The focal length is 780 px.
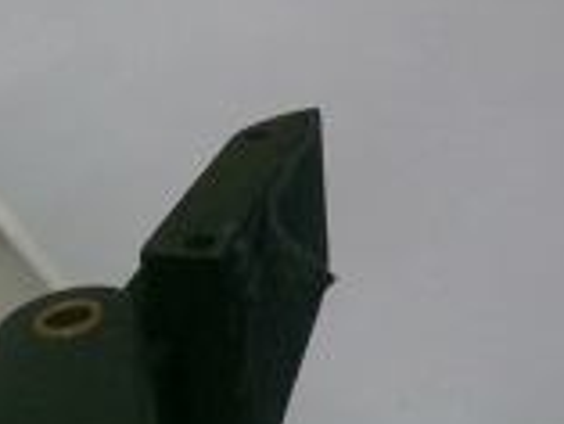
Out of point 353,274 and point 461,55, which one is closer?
point 353,274

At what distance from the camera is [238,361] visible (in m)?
0.077

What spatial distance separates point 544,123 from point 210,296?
273mm

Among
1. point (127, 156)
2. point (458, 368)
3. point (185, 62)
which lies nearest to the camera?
point (458, 368)

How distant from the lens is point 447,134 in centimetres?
31.0

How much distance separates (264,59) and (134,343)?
0.868ft

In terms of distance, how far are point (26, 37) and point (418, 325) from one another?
0.604ft

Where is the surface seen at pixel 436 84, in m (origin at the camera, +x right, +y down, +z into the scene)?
(0.066, -0.054, 0.325)

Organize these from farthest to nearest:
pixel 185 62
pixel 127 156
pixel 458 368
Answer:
pixel 185 62
pixel 127 156
pixel 458 368

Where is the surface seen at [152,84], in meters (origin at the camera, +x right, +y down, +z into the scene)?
(-0.047, -0.049, 0.313)

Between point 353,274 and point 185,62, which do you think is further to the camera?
point 185,62

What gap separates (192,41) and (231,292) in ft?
0.868

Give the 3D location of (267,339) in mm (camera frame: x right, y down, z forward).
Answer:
(-1, 13, 83)

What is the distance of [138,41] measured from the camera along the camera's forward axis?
1.062ft

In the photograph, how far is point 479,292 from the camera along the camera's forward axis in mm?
270

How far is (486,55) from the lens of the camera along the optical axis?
33.7 centimetres

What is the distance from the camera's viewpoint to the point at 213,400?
79 millimetres

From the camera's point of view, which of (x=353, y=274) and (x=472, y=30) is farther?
(x=472, y=30)

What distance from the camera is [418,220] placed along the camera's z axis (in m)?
0.286

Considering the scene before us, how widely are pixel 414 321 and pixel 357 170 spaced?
64 millimetres

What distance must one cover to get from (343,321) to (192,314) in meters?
0.191

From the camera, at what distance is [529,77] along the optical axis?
0.332 metres

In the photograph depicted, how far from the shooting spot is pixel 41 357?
0.230 ft
